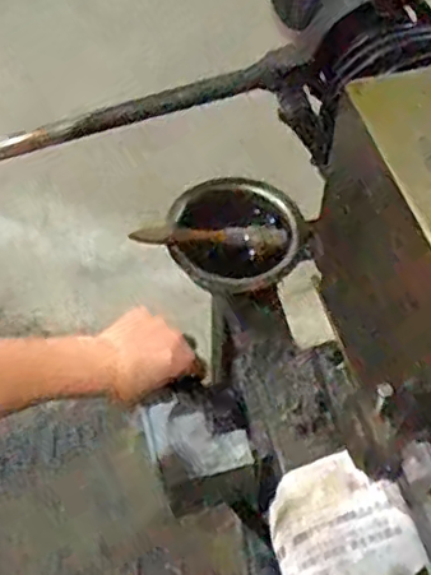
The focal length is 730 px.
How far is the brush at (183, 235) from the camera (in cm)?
71.0
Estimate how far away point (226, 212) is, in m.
0.693
